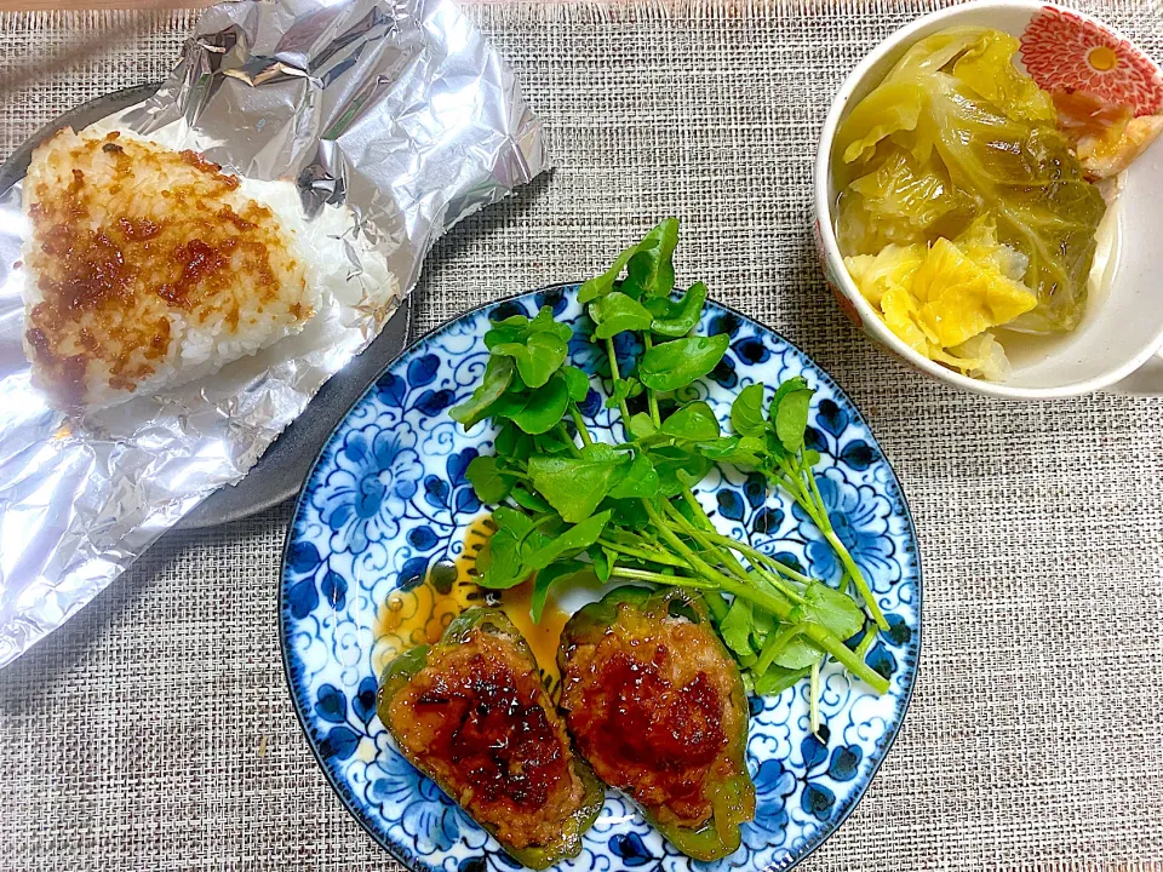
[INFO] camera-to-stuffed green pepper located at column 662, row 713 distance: 0.301 m
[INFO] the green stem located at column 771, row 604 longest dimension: 0.082 m
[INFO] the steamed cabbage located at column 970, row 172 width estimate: 0.063 m
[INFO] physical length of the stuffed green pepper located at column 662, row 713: 0.075 m
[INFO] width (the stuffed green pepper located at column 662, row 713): 0.047 m
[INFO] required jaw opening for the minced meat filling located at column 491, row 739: 0.035 m
